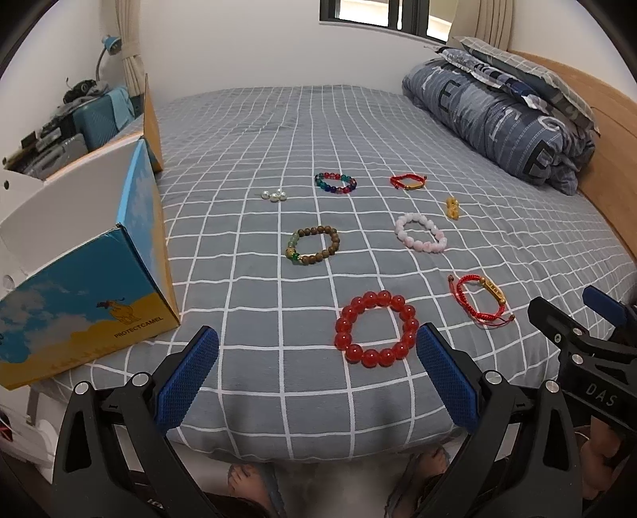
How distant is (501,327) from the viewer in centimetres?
19.1

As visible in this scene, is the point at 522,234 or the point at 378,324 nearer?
the point at 378,324

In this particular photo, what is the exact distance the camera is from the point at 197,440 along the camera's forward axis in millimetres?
135

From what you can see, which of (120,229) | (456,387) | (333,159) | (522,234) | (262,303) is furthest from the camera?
(333,159)

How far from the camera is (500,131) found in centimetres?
50.5

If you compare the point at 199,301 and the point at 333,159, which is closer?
the point at 199,301

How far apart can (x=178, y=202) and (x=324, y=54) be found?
1.112 meters

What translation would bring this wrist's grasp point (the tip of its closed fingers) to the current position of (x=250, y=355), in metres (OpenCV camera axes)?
(-0.051, 0.037, 0.044)

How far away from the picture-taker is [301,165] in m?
0.423

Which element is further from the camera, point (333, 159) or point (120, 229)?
point (333, 159)

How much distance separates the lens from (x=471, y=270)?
251 millimetres

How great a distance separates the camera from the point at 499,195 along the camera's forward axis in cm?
39.3

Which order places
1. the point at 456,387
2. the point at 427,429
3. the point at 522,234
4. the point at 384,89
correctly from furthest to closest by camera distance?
the point at 384,89
the point at 522,234
the point at 427,429
the point at 456,387

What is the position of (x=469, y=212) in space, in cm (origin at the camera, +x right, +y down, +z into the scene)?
(25.3, -8.1, 34.2)

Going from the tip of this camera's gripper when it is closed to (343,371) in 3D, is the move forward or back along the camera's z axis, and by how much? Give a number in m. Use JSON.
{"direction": "forward", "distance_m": 0.040}

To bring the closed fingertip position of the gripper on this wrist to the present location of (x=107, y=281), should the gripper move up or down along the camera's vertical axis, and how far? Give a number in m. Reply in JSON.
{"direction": "up", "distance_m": 0.021}

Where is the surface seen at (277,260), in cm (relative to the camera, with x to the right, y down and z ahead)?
(-4.1, -0.1, 25.0)

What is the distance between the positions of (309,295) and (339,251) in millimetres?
70

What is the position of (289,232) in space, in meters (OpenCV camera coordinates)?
(-0.032, -0.035, 0.284)

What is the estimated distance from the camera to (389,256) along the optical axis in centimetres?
26.0

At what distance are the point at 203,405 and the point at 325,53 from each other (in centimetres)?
135.4

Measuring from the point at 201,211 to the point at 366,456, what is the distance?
339 millimetres

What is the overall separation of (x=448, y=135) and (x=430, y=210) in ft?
2.272

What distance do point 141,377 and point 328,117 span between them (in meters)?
0.882

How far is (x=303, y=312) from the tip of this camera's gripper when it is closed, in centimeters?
7.4

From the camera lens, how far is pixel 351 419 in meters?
0.151

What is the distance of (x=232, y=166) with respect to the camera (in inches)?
16.51
